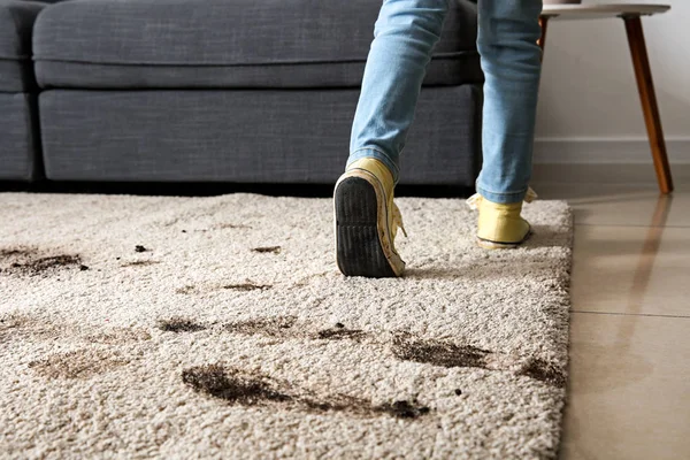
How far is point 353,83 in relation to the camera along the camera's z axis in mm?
1827

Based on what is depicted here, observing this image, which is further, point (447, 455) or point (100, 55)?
point (100, 55)

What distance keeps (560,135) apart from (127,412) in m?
2.20

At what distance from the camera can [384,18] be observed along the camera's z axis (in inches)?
43.3

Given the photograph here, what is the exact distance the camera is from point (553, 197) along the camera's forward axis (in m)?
2.06

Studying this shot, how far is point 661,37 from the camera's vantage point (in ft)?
8.20

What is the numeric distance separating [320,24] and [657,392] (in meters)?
1.28

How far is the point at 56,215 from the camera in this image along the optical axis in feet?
5.51

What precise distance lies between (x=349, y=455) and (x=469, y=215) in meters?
1.08

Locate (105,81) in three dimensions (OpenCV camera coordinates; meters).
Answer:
(-0.58, -0.36, 1.93)

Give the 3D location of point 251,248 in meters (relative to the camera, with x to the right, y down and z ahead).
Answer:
(-0.16, 0.03, 1.34)

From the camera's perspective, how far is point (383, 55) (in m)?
1.08

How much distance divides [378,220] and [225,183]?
1.12m

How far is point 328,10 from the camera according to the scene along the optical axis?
181 cm

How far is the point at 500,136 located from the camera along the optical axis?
1.29 meters

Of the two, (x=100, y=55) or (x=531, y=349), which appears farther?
(x=100, y=55)

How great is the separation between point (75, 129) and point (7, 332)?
46.6 inches

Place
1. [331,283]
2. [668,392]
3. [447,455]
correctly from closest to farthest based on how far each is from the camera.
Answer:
1. [447,455]
2. [668,392]
3. [331,283]

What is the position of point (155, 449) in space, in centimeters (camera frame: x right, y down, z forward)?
(-14, 17, 61)

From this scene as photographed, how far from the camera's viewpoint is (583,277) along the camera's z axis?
1178 mm

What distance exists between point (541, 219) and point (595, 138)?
3.72ft

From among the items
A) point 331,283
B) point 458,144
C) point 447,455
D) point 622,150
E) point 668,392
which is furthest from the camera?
point 622,150

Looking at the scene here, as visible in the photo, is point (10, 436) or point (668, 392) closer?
point (10, 436)
